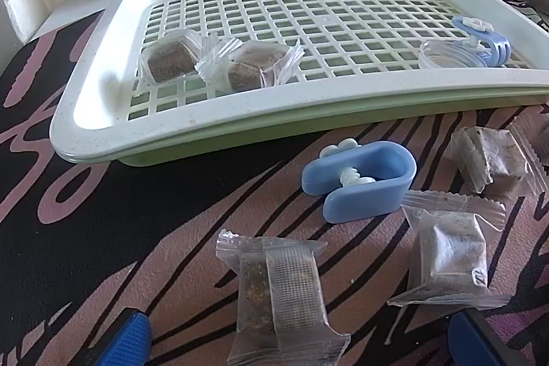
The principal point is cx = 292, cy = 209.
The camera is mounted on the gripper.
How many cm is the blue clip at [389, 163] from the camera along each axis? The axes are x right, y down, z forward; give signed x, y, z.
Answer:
(3.6, -1.8, 13.5)
